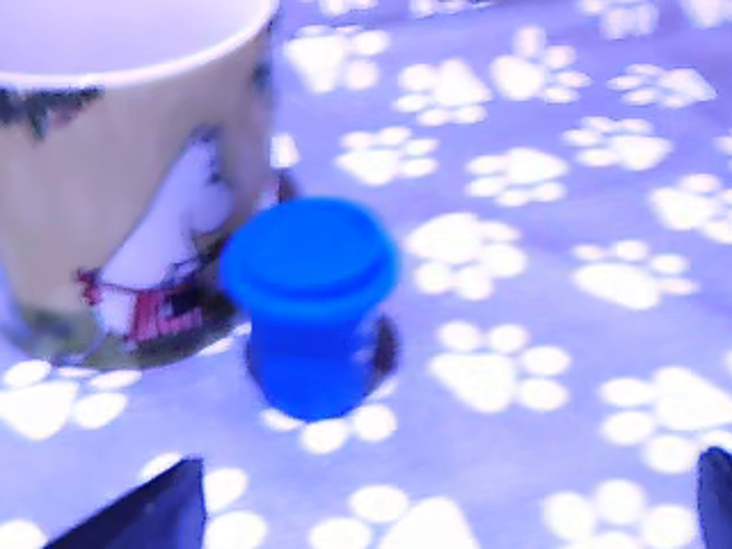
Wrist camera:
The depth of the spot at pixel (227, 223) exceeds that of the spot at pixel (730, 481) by 11.8 cm.
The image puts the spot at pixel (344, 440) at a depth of 22.7 cm.
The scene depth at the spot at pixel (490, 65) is 35.8 cm.
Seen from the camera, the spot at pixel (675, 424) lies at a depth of 23.0 cm.
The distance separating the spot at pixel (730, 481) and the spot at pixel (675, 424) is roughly 11.9 cm.
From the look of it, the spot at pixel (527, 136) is 33.1 cm from the camera.
